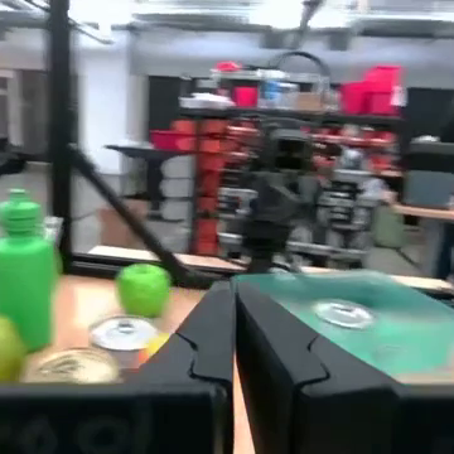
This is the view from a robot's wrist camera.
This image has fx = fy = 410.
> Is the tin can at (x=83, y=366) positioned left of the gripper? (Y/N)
Y
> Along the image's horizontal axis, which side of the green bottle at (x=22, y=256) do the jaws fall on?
right
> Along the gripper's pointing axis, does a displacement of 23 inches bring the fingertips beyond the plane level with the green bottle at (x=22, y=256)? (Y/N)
Y
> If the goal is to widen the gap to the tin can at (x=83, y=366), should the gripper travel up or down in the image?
up
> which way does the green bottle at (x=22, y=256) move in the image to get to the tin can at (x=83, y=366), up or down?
down
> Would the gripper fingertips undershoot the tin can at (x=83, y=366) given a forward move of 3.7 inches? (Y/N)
Y
